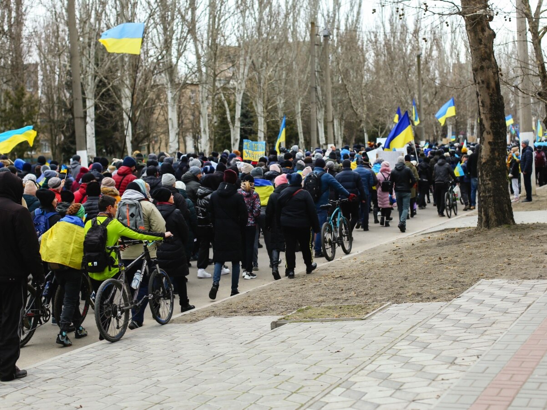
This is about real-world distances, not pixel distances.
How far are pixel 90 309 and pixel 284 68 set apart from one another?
51252 millimetres

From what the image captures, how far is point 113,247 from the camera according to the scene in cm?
947

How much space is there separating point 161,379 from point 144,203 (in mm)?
3431

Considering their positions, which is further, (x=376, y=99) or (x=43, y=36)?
(x=376, y=99)

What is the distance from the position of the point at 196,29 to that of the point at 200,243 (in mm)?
30343

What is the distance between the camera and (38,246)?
764cm

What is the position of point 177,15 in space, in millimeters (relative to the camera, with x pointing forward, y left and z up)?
(40704, 4983, 9791)

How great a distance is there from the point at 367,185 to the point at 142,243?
35.6 feet

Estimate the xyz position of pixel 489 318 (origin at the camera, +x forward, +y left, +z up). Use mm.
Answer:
(8071, -2220, -1167)

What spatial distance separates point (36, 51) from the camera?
51.1m

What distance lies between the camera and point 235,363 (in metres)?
7.41

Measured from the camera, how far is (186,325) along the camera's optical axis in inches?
389

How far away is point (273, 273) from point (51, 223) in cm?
415

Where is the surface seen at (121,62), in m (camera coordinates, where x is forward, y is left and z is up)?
(43.09, 8.32, 7.79)

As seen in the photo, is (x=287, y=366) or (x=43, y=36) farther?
(x=43, y=36)

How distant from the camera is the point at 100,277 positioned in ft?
31.6

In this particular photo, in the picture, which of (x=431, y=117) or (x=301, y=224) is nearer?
(x=301, y=224)

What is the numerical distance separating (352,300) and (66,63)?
4246cm

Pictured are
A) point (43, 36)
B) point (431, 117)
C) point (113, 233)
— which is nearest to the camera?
point (113, 233)

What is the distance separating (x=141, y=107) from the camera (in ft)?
151

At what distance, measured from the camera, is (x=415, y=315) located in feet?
28.3

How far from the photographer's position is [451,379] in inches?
241

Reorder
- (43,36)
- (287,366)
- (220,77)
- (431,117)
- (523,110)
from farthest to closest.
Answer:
(431,117) → (220,77) → (43,36) → (523,110) → (287,366)
